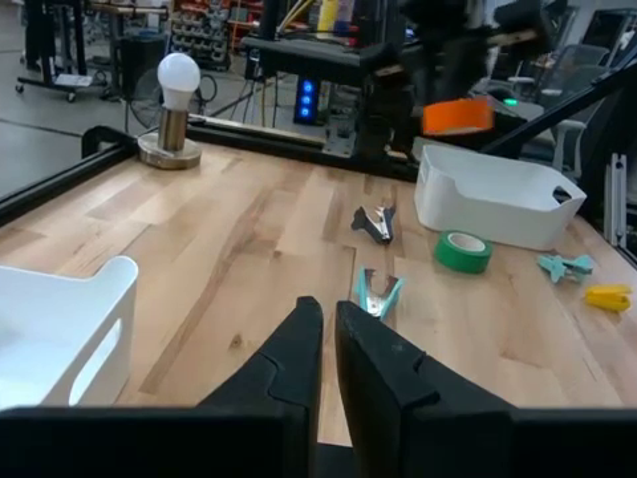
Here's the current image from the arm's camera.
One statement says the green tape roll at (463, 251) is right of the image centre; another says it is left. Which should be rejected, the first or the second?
the second

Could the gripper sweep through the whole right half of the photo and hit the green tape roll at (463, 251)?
yes

